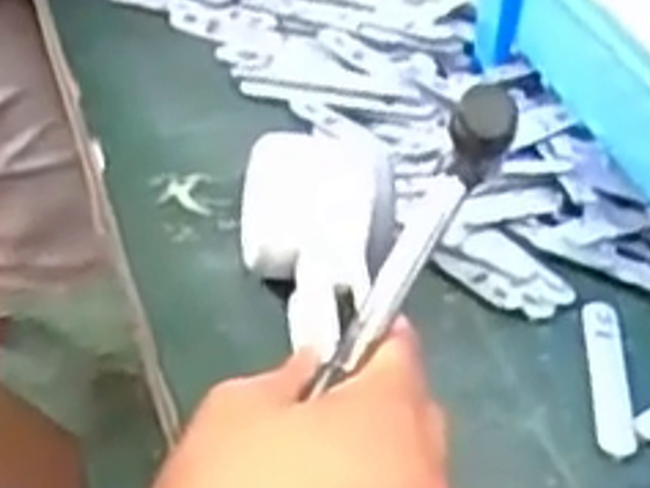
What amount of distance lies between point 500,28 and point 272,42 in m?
0.121

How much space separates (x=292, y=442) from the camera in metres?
0.483

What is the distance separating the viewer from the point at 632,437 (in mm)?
603

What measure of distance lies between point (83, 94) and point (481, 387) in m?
0.273

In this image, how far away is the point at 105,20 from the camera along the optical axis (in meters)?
0.850

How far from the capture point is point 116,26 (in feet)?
2.779

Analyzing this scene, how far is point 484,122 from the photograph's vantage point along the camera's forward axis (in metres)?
0.536

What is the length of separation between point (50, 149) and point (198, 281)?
61.0 cm

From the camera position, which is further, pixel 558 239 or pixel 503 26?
pixel 503 26

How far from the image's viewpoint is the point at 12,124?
122.4 cm

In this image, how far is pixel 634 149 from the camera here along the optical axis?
0.774 meters

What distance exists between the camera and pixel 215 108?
0.780m

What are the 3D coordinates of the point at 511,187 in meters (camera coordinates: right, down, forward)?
(0.087, -0.026, 0.724)

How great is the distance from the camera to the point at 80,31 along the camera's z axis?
847 mm

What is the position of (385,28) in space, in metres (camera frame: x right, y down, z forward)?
(0.033, -0.117, 0.848)

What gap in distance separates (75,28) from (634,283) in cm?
34.2

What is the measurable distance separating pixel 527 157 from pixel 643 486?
0.211m

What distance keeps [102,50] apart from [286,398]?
0.376 metres

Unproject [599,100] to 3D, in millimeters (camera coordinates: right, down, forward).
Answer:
(143, -75, 811)
